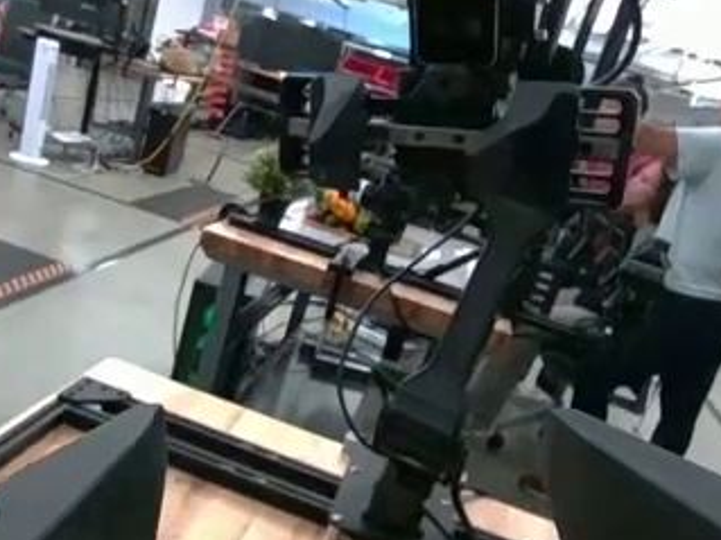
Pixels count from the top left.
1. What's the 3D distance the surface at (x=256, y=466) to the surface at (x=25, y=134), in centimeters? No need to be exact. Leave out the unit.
507
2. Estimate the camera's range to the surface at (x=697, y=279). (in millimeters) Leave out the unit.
2332
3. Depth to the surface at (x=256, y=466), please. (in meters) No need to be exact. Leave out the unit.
0.77
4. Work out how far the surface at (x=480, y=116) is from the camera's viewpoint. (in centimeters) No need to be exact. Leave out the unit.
40
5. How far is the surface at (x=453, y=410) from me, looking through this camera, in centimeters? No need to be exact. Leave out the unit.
68
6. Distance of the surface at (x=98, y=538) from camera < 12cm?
Yes
